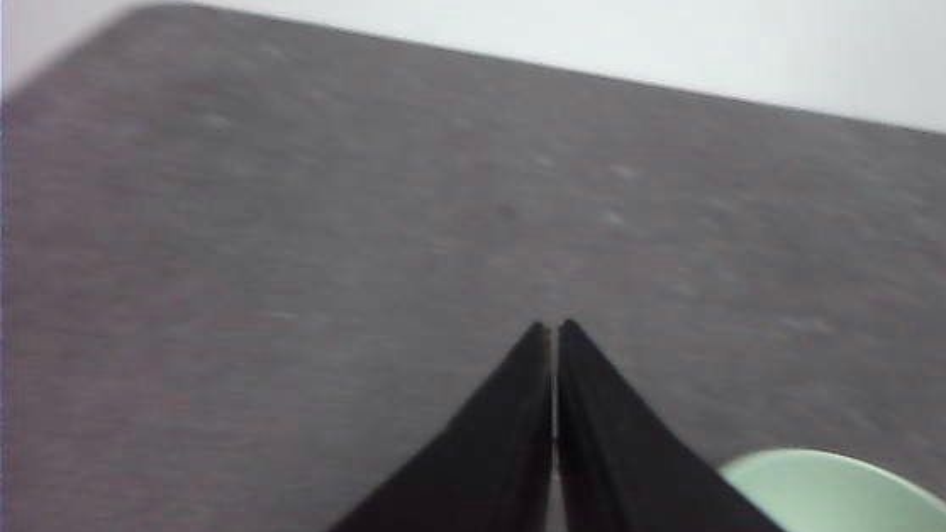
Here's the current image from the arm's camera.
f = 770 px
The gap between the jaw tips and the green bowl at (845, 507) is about 250 millimeters.
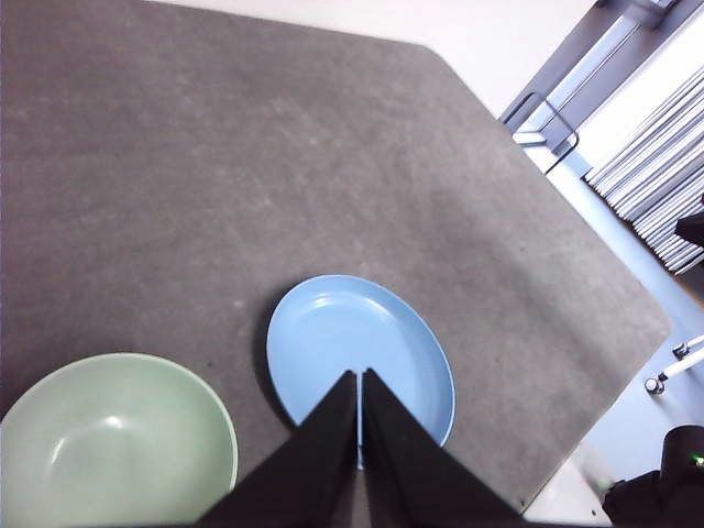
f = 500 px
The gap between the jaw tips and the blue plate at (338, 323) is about 387 millimeters.
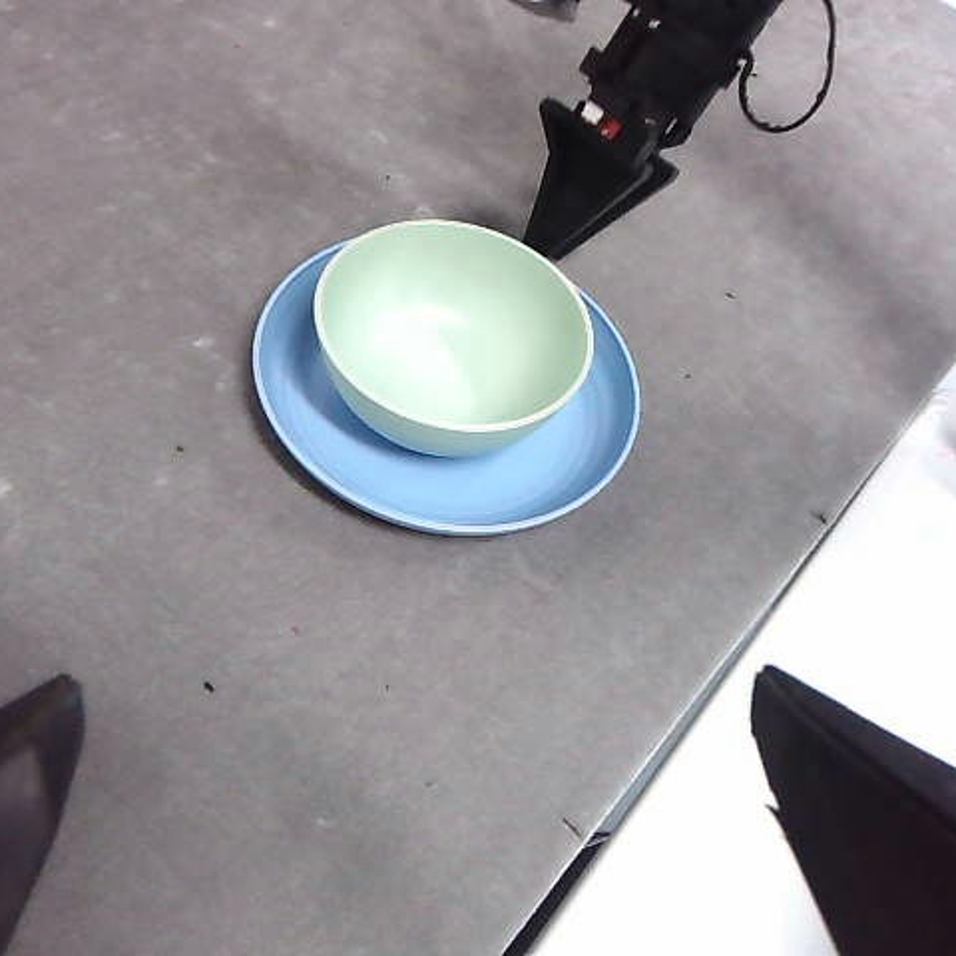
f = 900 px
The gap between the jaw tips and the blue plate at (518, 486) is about 329 millimeters.
